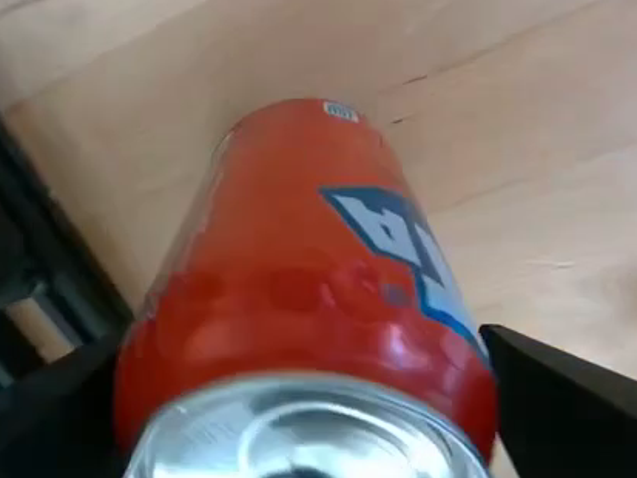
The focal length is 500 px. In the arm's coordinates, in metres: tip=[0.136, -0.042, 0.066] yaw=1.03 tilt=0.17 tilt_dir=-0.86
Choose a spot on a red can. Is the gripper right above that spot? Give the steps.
Red can: pixel (310, 309)
Where the gripper would land: (305, 345)
Offset right in the picture ~ -0.001 m
Offset up in the picture ~ 0.030 m
Picture right, in the arm's axes = (cos(yaw), sin(yaw)) = (cos(1.03), sin(1.03)) = (0.515, 0.857)
Picture up, in the arm's axes = (-sin(yaw), cos(yaw)) = (-0.857, 0.515)
Move = offset right * picture right + offset up * picture up = -0.001 * (0.515, 0.857) + 0.030 * (-0.857, 0.515) = (-0.026, 0.015) m
Target = tip + move = (0.136, -0.042) + (-0.026, 0.015) = (0.110, -0.027) m
Distance to move = sqrt((-0.026)**2 + 0.015**2) = 0.030 m
Lined up (within 0.02 m)? 0.030 >= 0.02, so no
